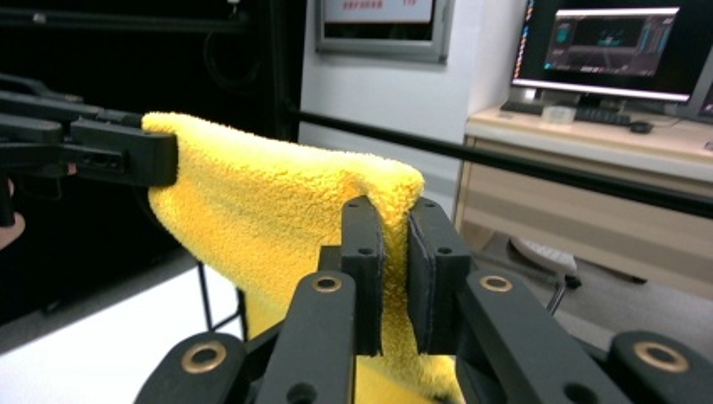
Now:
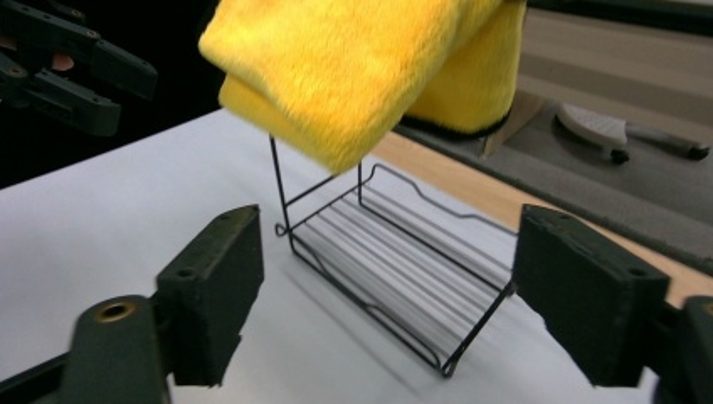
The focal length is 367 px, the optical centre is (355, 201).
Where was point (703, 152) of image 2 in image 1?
[642, 280]
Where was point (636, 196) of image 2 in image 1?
[595, 323]
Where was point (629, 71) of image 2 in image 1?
[567, 211]
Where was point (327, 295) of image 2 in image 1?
out of view
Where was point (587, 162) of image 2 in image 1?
[544, 287]
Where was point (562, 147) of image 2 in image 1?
[519, 271]
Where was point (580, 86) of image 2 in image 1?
[528, 222]
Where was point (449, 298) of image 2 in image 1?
out of view
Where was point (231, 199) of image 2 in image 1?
out of view
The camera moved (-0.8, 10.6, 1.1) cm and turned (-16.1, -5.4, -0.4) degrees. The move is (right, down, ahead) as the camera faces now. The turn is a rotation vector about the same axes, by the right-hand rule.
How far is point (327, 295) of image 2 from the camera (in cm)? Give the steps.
Match in image 1: out of view, so can't triangulate
Depth by eye ≈ 34.9 cm
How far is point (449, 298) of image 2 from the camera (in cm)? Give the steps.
Match in image 1: out of view, so can't triangulate
Depth by eye ≈ 34.4 cm
